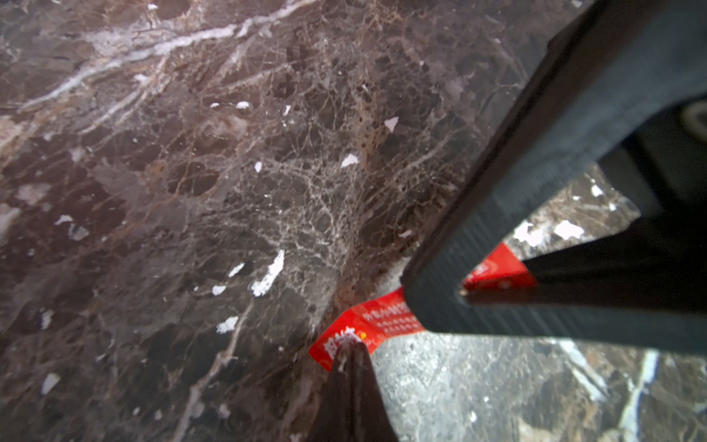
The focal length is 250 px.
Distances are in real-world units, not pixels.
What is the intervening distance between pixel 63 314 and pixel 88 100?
81mm

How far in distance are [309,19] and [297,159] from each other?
0.237ft

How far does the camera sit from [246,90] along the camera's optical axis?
0.377 ft

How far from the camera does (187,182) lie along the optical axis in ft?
0.339

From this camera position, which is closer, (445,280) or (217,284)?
(445,280)

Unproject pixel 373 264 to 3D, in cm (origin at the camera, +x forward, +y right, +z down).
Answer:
(10.6, 1.1, 2.0)

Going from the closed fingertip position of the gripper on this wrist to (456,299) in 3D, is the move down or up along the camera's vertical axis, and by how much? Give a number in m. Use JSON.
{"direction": "up", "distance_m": 0.030}

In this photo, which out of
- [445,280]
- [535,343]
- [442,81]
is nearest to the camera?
[445,280]

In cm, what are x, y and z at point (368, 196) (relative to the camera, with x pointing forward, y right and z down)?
(11.2, 0.9, -0.8)

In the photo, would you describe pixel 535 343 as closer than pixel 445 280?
No

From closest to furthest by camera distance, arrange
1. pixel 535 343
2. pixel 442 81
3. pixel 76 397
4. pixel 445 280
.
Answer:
pixel 445 280
pixel 76 397
pixel 535 343
pixel 442 81

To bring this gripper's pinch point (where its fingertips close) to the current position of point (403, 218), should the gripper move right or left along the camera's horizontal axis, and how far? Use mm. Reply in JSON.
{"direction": "right", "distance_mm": 25}

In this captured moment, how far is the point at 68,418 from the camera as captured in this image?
83 millimetres

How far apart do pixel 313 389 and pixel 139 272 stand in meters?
0.078

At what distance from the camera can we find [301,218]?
0.348 feet

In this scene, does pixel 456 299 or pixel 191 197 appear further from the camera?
pixel 191 197

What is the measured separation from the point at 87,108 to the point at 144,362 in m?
0.100

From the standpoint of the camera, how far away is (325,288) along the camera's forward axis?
0.101 metres

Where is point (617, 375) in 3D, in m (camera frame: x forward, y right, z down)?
(0.109, 0.119, 0.067)

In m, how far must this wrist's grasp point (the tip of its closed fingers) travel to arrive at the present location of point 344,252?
0.037

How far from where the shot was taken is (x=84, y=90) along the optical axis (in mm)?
106

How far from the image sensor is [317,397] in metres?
0.093

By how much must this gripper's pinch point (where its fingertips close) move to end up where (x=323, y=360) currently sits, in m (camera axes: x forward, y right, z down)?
(-0.001, -0.009, 0.002)

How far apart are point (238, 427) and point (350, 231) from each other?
3.08 inches

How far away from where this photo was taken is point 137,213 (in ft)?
0.323

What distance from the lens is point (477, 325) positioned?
0.063 m
